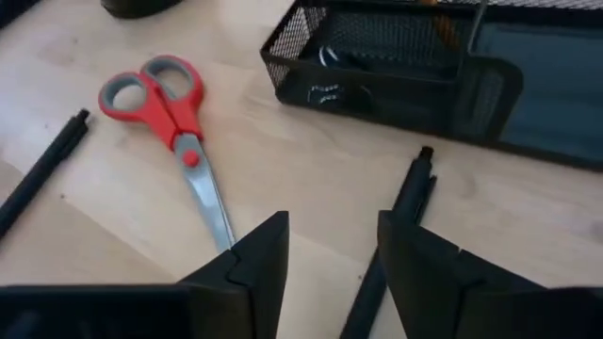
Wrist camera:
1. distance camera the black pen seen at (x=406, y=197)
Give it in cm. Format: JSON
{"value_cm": 14.3}
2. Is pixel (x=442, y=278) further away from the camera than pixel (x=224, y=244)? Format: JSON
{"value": false}
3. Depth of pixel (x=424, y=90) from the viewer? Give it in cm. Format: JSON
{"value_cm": 14.0}
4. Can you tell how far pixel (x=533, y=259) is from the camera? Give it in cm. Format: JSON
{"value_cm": 12.4}
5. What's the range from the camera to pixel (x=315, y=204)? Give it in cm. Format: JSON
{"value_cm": 15.8}
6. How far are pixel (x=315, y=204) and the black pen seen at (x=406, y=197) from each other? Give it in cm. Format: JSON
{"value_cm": 4.5}
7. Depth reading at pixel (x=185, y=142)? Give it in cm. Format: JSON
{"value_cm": 19.2}
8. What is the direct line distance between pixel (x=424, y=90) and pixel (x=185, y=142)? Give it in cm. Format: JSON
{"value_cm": 14.2}
